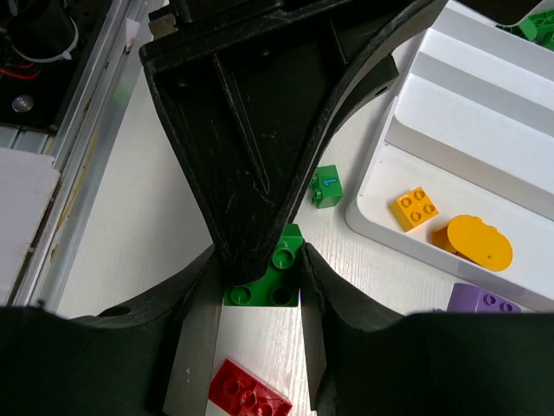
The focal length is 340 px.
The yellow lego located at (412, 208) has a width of 4 cm.
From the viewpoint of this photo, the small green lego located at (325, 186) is 31 cm away.
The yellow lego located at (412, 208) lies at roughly 32 cm from the camera.
